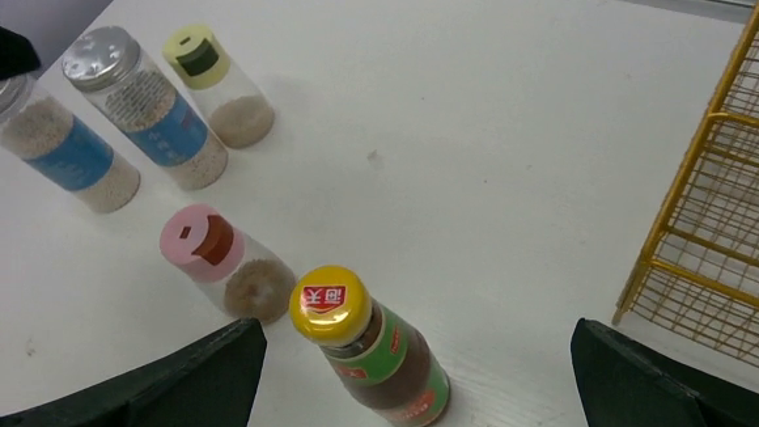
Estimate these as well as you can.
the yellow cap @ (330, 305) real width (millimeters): 35
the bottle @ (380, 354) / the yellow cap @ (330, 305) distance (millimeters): 44
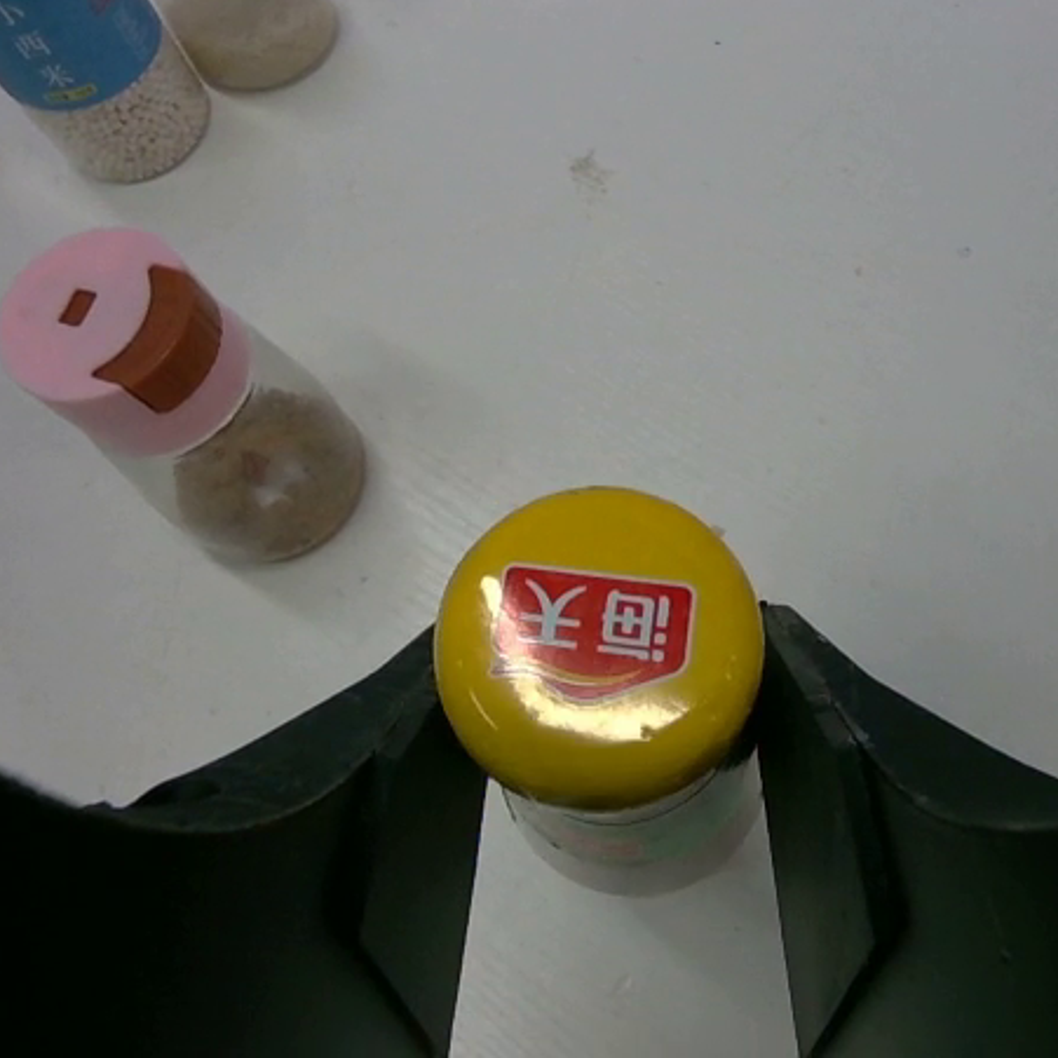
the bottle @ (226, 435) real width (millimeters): 48
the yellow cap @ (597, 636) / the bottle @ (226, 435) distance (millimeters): 170
